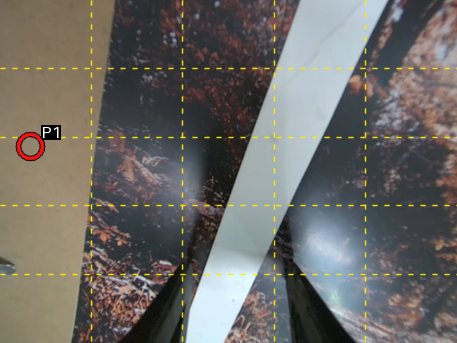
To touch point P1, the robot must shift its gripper 9.0 centimetres left, 5.6 centimetres up and 1.8 centimetres forward.
